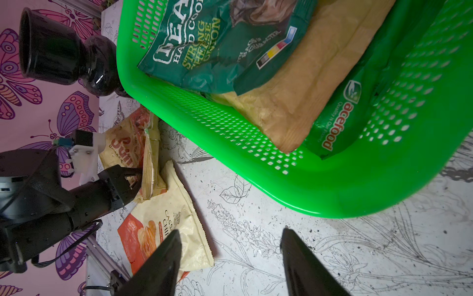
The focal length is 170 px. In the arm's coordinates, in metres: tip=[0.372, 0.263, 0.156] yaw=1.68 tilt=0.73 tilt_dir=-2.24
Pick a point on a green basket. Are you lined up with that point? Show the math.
Green basket: pixel (281, 184)
Going straight down, the gripper lands at: (293, 189)
Offset right in the image ≈ 0.013 m (measured parallel to the ground, though from here the point appears left of the landing spot)
Offset up in the image ≈ 0.023 m
Image right, in the arm's axes = (cos(yaw), sin(yaw)) = (cos(1.68), sin(1.68)) = (-0.109, 0.994)
Image up, in the arm's axes = (-sin(yaw), cos(yaw)) = (-0.994, -0.109)
Move = offset right × image right + offset up × image up = 0.013 × (-0.109, 0.994) + 0.023 × (-0.994, -0.109) = (-0.024, 0.010) m
New position = tip + move = (0.372, 0.263) + (-0.024, 0.010) = (0.348, 0.273) m
Length of the move = √((-0.024)² + 0.010²) = 0.026 m
Lined up (within 0.02 m)? 0.026 ≥ 0.02, so no
